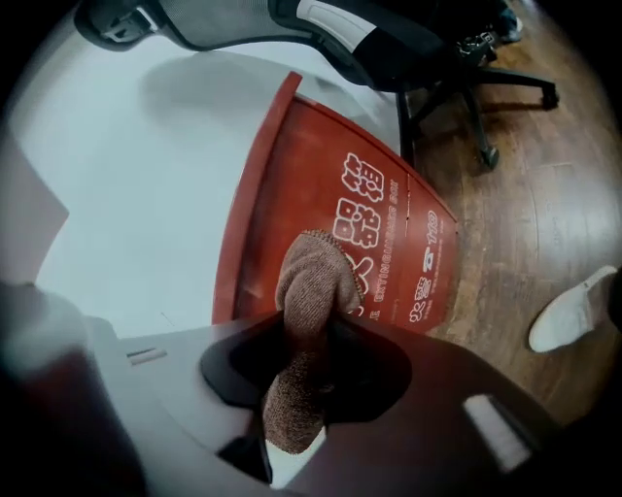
the brown knitted cloth at (x=311, y=277)–the surface at (x=192, y=187) distance: 30 cm
proximity winner the surface at (x=192, y=187) vs the brown knitted cloth at (x=311, y=277): The brown knitted cloth at (x=311, y=277)
measured depth of the surface at (x=306, y=326): 8 cm
closer to viewer the surface at (x=198, y=293) vs the surface at (x=417, y=172): The surface at (x=198, y=293)
the surface at (x=224, y=167) depth from viewpoint: 25 cm
depth reading for the surface at (x=210, y=164): 24 cm
